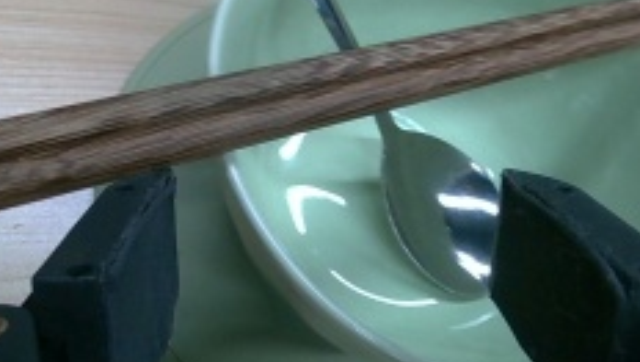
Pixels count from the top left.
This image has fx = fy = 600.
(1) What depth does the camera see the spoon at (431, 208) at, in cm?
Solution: 15.6 cm
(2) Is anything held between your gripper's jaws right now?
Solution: No, they look open and empty.
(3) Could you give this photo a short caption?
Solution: Chopsticks and a spoon with a green bowl
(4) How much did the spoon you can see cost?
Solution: I can't tell the spoon's price from a photo.
